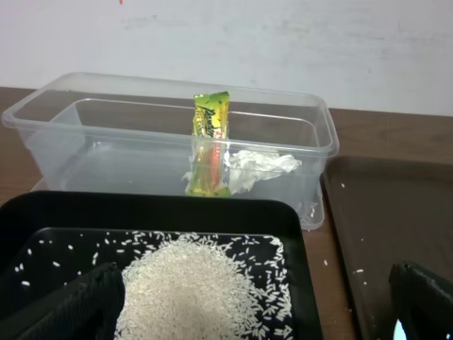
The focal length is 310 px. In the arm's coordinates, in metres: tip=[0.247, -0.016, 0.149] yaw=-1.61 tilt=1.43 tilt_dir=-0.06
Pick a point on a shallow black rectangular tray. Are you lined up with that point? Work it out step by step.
Shallow black rectangular tray: at (48, 215)
Where the gripper would land if it went straight down: below the picture
Offset right in the picture ~ -0.189 m
Offset up in the picture ~ 0.163 m
Picture right, in the arm's axes = (cos(yaw), sin(yaw)) = (cos(-1.61), sin(-1.61)) = (-0.039, -0.999)
Picture up, in the arm's axes = (-sin(yaw), cos(yaw)) = (0.999, -0.039)
Move = offset right * picture right + offset up * picture up = -0.189 * (-0.039, -0.999) + 0.163 * (0.999, -0.039) = (0.170, 0.182) m
Goal = tip + move = (0.247, -0.016) + (0.170, 0.182) = (0.417, 0.166) m
Length of the move = sqrt(0.170**2 + 0.182**2) = 0.249 m
Lined up (within 0.02 m)? 0.249 >= 0.02, so no
